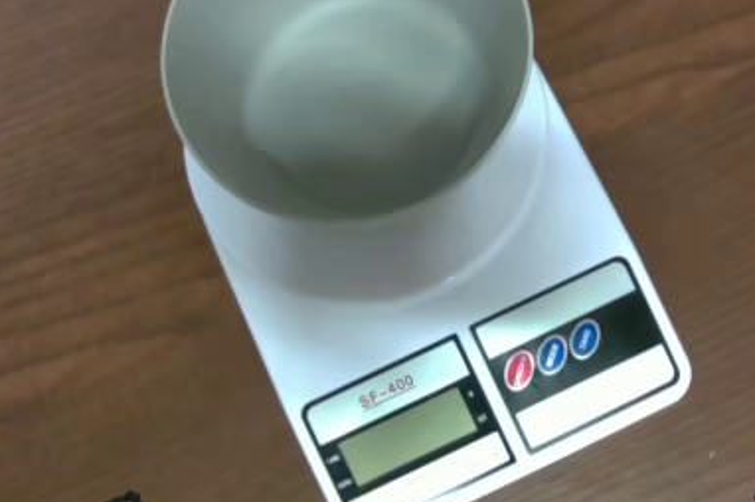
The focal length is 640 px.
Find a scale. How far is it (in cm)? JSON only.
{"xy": [467, 338], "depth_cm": 25.3}
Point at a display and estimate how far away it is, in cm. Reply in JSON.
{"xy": [431, 423], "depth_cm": 25.2}
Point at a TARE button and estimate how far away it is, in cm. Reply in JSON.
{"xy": [550, 356], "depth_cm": 25.4}
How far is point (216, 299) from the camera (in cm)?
27.9
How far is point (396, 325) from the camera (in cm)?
25.2
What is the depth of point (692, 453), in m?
0.27
